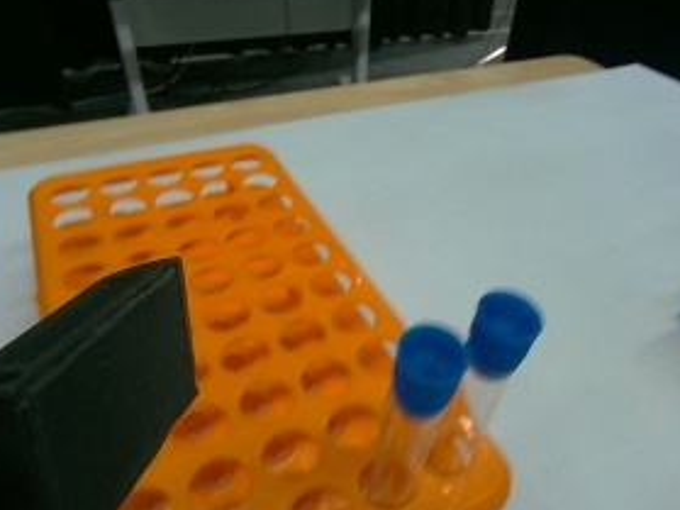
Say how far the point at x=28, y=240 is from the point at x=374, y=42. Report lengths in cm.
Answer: 230.5 centimeters
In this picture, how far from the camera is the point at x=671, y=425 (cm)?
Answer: 23.2 centimeters
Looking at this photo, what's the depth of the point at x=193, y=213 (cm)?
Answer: 27.0 centimeters
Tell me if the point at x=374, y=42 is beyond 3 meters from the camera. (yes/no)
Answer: No
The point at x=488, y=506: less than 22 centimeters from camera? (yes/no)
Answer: Yes
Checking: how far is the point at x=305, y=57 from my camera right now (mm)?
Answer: 2285 millimeters
